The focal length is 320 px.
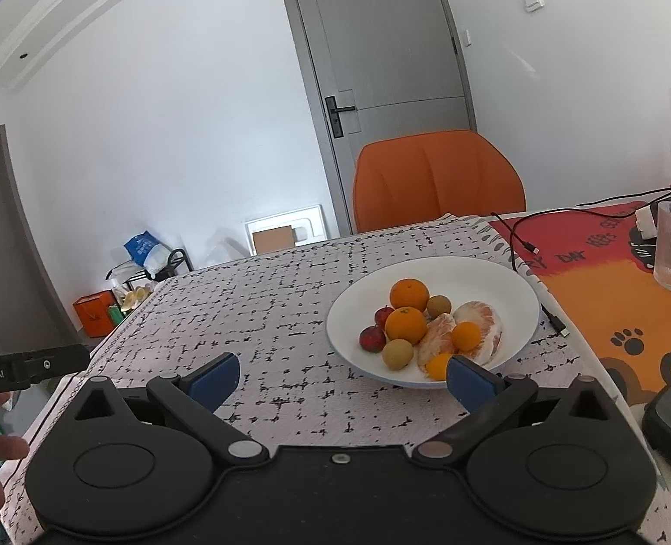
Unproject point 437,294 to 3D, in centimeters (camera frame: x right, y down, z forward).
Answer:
(11.6, 2.5, 35.6)

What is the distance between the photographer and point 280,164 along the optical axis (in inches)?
68.55

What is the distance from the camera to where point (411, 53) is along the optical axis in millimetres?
1433

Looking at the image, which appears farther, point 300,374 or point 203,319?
point 203,319

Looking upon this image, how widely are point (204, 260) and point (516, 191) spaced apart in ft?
6.051

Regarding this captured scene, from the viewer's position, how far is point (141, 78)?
1489 mm

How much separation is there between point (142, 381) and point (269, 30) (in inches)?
71.72

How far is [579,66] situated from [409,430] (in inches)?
41.11

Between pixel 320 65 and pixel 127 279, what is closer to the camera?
pixel 320 65

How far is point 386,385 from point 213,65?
1925 millimetres

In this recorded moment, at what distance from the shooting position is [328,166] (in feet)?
5.669

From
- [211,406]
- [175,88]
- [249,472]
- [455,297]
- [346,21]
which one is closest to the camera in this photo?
[249,472]

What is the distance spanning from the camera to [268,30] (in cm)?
139.9

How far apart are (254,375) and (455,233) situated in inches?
15.21

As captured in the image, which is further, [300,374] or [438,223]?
[438,223]

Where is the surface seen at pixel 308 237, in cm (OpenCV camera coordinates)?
(-15.9, -20.7, 188.8)

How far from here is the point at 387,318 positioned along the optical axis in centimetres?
30.4

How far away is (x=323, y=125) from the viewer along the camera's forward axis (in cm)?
163.1

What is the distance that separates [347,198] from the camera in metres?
1.805

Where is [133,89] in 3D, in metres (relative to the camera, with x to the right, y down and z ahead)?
(-1.293, -1.172, 1.515)

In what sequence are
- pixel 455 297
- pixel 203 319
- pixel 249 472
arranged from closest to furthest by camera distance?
pixel 249 472
pixel 455 297
pixel 203 319

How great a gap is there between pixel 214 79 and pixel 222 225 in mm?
899

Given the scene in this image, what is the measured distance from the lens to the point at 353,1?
1.310m
